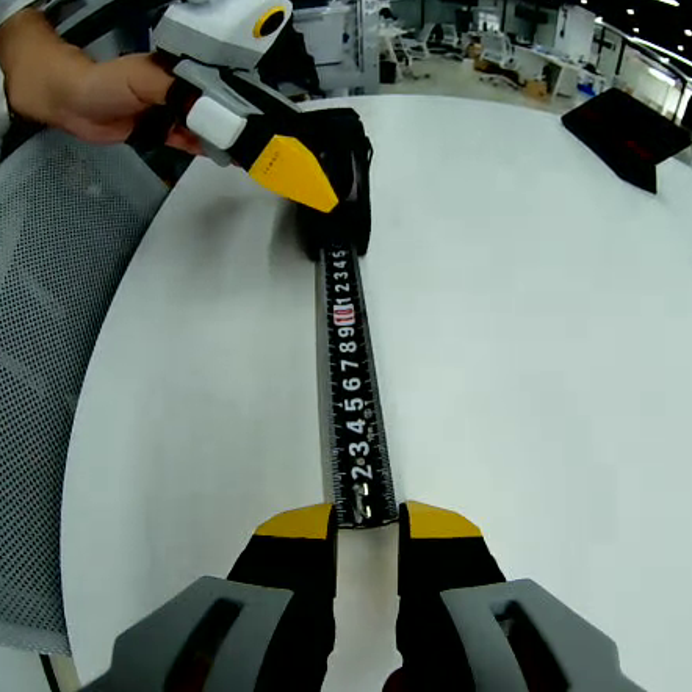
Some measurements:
[INFO] the black tape measure aperture needed: 24 mm.
[INFO] the black tape measure distance from viewpoint: 139 mm.
